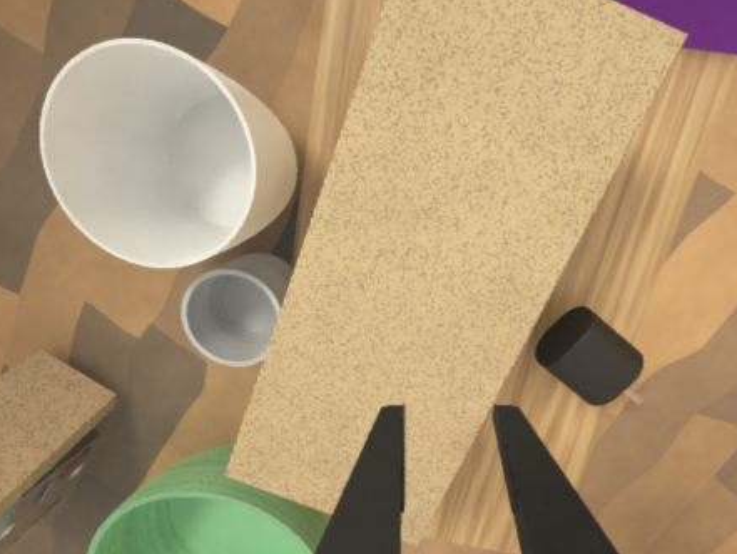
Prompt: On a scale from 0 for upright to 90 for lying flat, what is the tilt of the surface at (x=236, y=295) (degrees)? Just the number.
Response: 90

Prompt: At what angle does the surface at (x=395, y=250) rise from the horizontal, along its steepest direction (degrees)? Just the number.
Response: 0

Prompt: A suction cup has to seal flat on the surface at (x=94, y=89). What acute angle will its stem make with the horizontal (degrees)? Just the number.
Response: 1

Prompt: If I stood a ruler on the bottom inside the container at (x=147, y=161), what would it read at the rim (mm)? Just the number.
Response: 75

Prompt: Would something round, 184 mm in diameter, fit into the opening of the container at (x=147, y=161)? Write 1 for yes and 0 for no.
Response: 0

